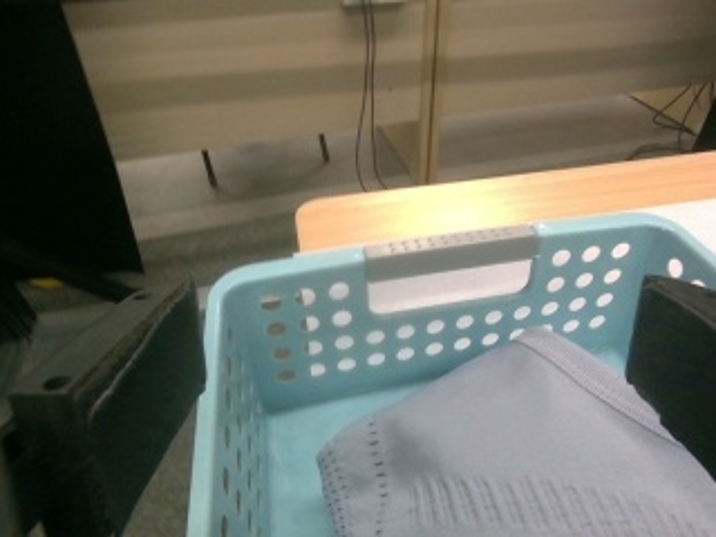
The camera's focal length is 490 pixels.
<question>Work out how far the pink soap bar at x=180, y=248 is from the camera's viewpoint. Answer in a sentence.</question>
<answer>I don't see a pink soap bar.</answer>
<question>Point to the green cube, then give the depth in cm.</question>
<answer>I can't tell, because I don't see any green cube.</answer>
